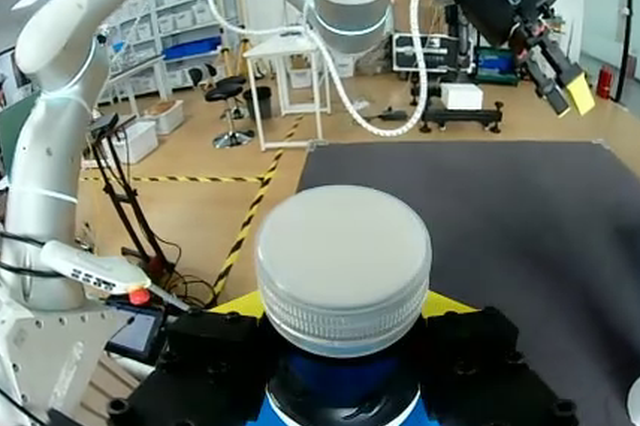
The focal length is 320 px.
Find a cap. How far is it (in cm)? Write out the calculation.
Pixel: (341, 254)
Edges: (257, 271), (428, 271)
Apparent size = 428 - 257 = 171 px
True size ~ 4.1 cm
Distance from the camera = focal length * true size / apparent size = 320 * 4.1 / 171 = 7.7 cm
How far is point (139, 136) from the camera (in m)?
2.082
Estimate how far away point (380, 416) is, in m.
0.082
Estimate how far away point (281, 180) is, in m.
1.842
